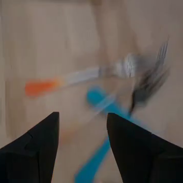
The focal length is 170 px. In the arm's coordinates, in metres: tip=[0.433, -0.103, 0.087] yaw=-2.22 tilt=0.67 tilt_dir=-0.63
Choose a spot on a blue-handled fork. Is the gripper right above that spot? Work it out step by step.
Blue-handled fork: at (96, 96)
Where the gripper would land: (81, 133)
Error right in the image ≈ 0.020 m
Error up in the image ≈ 0.045 m
Image right, in the arm's axes = (cos(yaw), sin(yaw)) = (cos(-2.22), sin(-2.22)) = (-0.605, -0.797)
Image up, in the arm's axes = (-sin(yaw), cos(yaw)) = (0.797, -0.605)
Move = error right × image right + error up × image up = 0.020 × (-0.605, -0.797) + 0.045 × (0.797, -0.605) = (0.024, -0.043) m
Target = tip + move = (0.433, -0.103) + (0.024, -0.043) = (0.457, -0.146) m
Distance to move = √(0.024² + (-0.043)²) = 0.049 m
Lined up (within 0.02 m)? 0.049 ≥ 0.02, so no
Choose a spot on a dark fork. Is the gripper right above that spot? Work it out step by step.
Dark fork: at (149, 80)
Where the gripper would land: (81, 133)
Error right in the image ≈ 0.088 m
Error up in the image ≈ 0.066 m
Image right, in the arm's axes = (cos(yaw), sin(yaw)) = (cos(-2.22), sin(-2.22)) = (-0.605, -0.797)
Image up, in the arm's axes = (-sin(yaw), cos(yaw)) = (0.797, -0.605)
Move = error right × image right + error up × image up = 0.088 × (-0.605, -0.797) + 0.066 × (0.797, -0.605) = (-0.001, -0.110) m
Target = tip + move = (0.433, -0.103) + (-0.001, -0.110) = (0.432, -0.213) m
Distance to move = √((-0.001)² + (-0.110)²) = 0.110 m
Lined up (within 0.02 m)? 0.110 ≥ 0.02, so no
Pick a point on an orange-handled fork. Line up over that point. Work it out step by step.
Orange-handled fork: at (59, 83)
Where the gripper would land: (81, 133)
Error right in the image ≈ -0.027 m
Error up in the image ≈ 0.061 m
Image right, in the arm's axes = (cos(yaw), sin(yaw)) = (cos(-2.22), sin(-2.22)) = (-0.605, -0.797)
Image up, in the arm's axes = (-sin(yaw), cos(yaw)) = (0.797, -0.605)
Move = error right × image right + error up × image up = -0.027 × (-0.605, -0.797) + 0.061 × (0.797, -0.605) = (0.065, -0.015) m
Target = tip + move = (0.433, -0.103) + (0.065, -0.015) = (0.498, -0.118) m
Distance to move = √(0.065² + (-0.015)²) = 0.067 m
Already lined up (within 0.02 m)? 0.067 ≥ 0.02, so no
